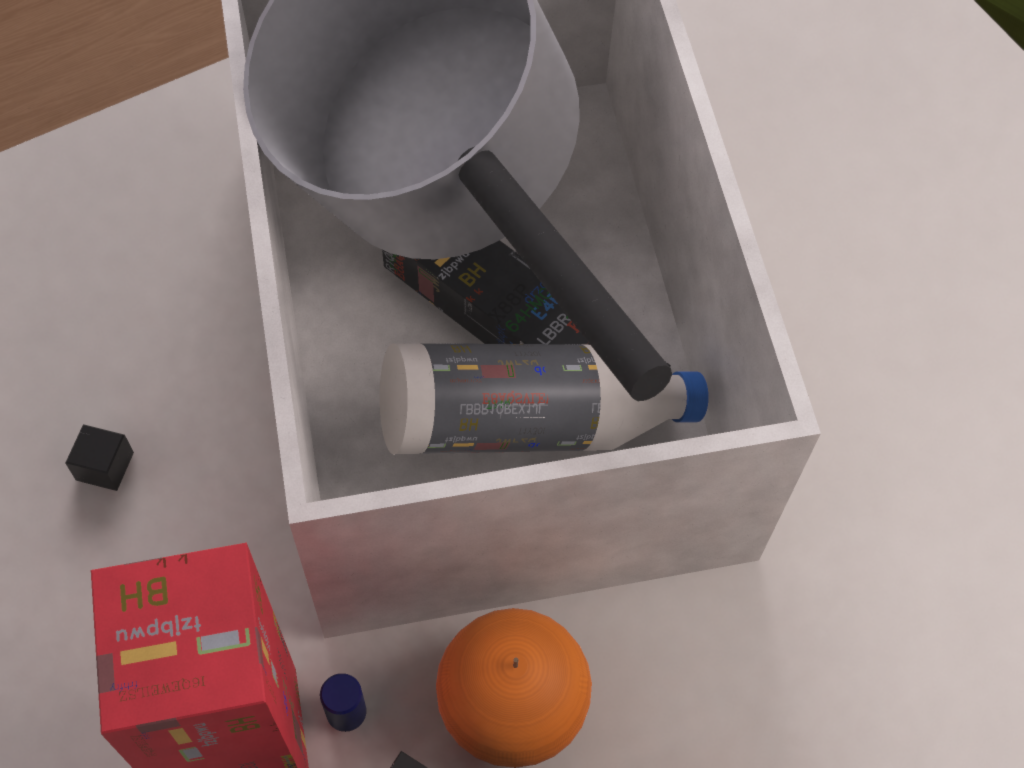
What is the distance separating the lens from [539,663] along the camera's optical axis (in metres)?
0.719

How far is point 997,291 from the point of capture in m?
0.924

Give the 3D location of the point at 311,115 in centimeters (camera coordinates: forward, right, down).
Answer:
(84.0, -12.1, -16.2)

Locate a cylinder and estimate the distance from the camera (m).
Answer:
[343, 702], 0.745 m

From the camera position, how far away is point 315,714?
780mm

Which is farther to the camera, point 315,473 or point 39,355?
point 39,355

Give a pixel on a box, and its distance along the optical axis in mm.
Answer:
(194, 664), 595 mm

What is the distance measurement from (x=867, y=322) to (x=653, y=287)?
14.1cm

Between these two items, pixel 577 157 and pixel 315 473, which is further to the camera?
pixel 577 157

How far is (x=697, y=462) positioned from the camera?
682 millimetres

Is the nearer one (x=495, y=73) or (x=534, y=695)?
(x=534, y=695)

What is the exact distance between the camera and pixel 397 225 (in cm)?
76.1

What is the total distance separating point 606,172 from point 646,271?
0.084 meters

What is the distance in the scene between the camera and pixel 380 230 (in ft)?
2.539

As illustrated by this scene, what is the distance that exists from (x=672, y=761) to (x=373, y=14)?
1.545ft

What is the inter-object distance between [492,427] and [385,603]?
0.116 meters

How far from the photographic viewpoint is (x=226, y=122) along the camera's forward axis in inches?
38.47

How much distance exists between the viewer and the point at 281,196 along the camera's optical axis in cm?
94.4

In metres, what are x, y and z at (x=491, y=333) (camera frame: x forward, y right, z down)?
(0.873, -0.013, -0.032)
